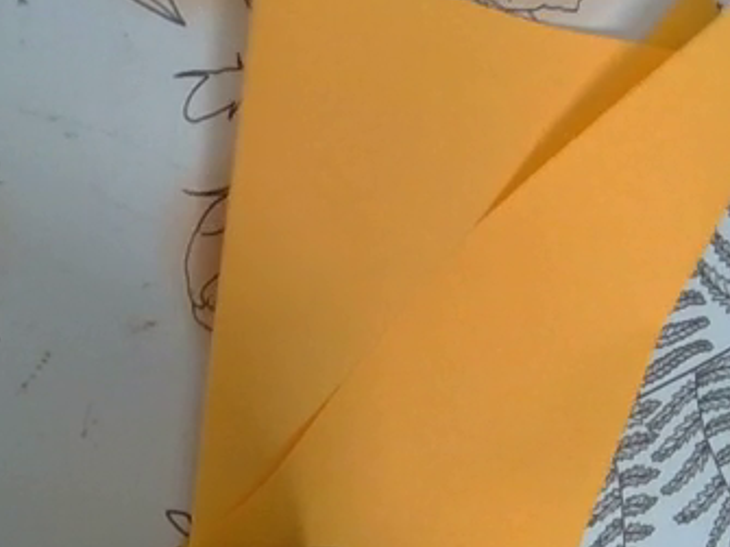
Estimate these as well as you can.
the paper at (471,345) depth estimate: 0.10 m
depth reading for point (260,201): 0.08 m
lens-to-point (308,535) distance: 0.09 m
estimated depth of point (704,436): 0.13 m
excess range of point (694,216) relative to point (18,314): 0.04 m
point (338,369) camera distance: 0.09 m
